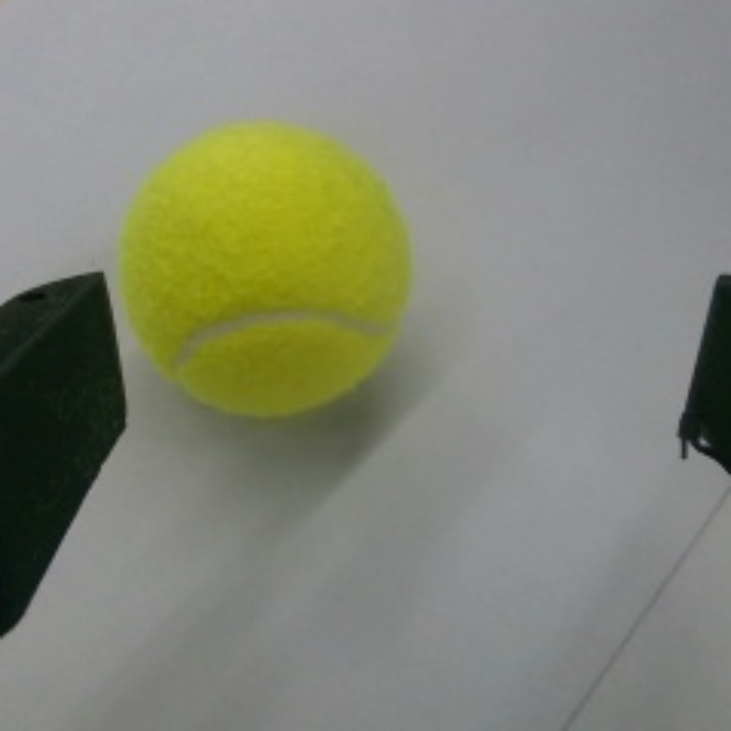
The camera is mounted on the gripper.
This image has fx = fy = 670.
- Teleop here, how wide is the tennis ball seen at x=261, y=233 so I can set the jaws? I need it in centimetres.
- Approx. 6.0 centimeters
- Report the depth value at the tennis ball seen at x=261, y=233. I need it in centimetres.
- Approx. 12.3 centimeters
